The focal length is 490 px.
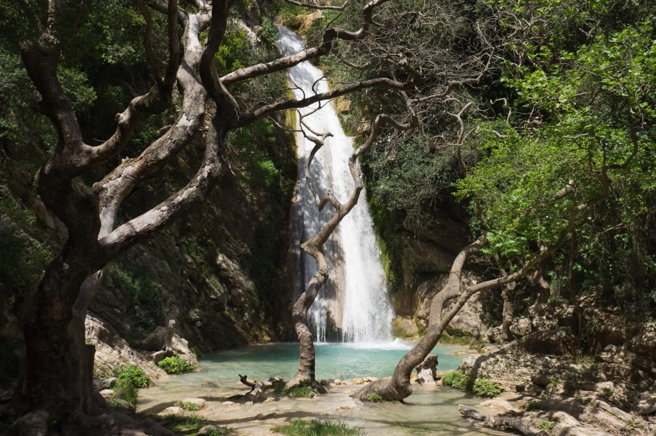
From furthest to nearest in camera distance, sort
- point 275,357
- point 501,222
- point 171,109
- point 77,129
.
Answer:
point 171,109
point 275,357
point 501,222
point 77,129

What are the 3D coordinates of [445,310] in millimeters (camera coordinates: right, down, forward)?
(4519, 3550, 18938)

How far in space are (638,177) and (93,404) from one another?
8.66 m

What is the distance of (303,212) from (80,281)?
653 inches

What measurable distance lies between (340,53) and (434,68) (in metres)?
2.16

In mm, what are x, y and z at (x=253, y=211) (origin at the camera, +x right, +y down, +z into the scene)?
(-3159, -263, 20734)

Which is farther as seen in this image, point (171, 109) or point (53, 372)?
point (171, 109)

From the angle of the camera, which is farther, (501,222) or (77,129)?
(501,222)

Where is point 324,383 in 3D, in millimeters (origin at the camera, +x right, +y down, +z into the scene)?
(-71, 3465, 10312)

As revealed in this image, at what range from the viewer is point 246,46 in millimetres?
17688

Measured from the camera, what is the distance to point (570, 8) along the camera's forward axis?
8.88 metres

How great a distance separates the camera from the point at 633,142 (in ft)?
23.3

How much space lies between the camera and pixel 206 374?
11.5 metres

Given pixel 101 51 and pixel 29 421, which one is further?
pixel 101 51

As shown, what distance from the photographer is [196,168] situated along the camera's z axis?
738 inches

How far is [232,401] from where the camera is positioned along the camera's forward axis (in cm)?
833

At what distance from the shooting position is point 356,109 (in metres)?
22.1

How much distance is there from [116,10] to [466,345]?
15.1 meters

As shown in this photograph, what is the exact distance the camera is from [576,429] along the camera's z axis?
6.92 meters

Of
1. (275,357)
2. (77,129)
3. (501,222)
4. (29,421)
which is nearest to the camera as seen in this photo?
(29,421)

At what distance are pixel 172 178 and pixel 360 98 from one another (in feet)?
28.0

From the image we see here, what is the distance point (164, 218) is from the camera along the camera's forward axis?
551 centimetres

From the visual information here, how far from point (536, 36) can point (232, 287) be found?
43.0ft
